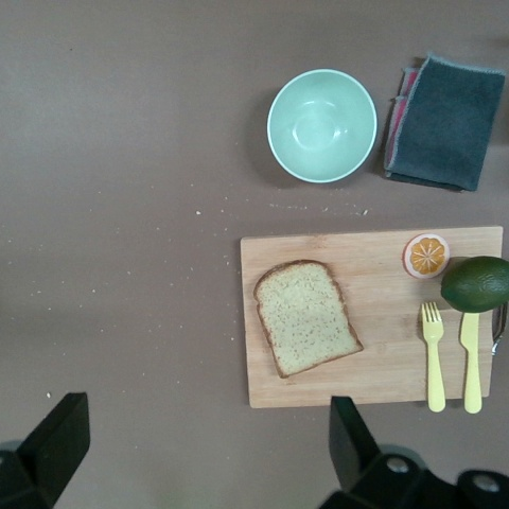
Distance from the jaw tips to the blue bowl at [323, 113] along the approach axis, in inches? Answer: 13.4 inches
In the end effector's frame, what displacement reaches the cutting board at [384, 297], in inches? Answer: 7.8 inches right, 1.4 inches down, 14.1 inches forward
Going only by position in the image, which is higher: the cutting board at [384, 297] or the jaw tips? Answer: the cutting board at [384, 297]
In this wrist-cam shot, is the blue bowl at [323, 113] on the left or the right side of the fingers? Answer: right
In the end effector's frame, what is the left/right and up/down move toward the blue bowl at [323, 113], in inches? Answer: 4.4 inches right, 7.4 inches up
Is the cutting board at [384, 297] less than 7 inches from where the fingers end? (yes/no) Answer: no
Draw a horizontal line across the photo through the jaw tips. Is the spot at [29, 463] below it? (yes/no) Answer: yes
